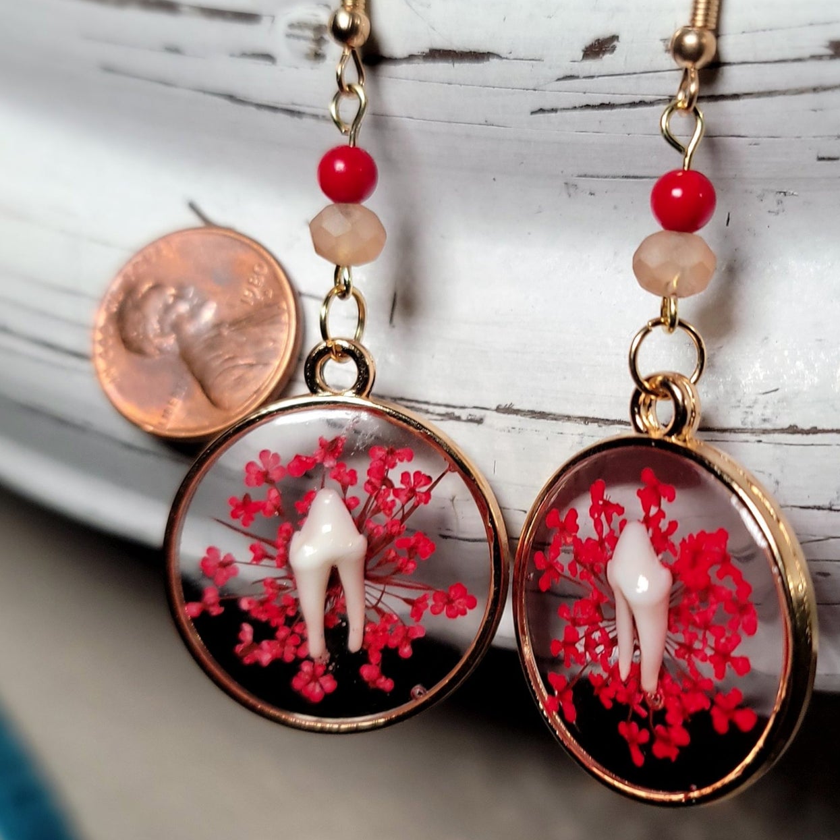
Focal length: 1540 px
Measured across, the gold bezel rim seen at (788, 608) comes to 3.1 cm.
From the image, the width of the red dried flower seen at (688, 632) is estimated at 1.9 cm.
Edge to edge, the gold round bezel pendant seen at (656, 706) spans 3.3 cm.
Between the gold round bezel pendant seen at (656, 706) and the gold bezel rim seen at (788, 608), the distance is 1.6 cm.
